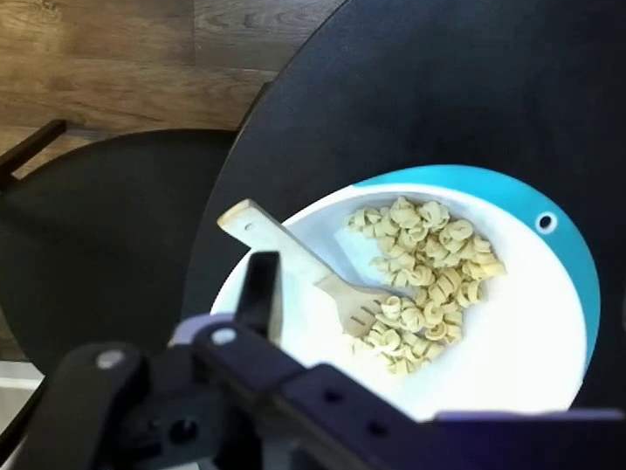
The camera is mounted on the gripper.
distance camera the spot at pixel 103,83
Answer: 131.9 cm.
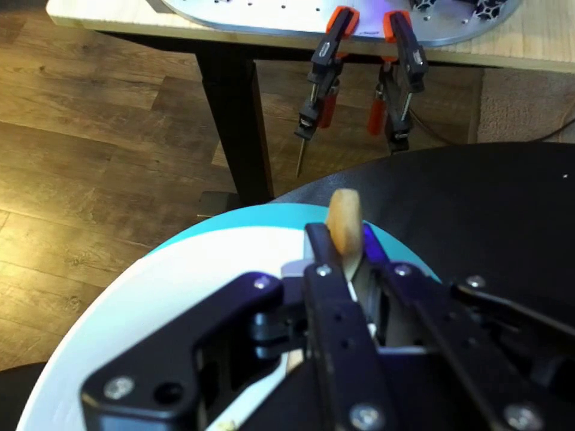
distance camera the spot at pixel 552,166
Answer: 49.7 cm.
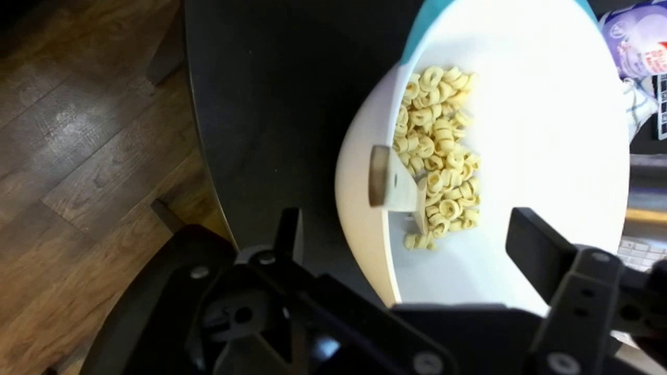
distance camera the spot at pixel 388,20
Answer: 39.0 cm.
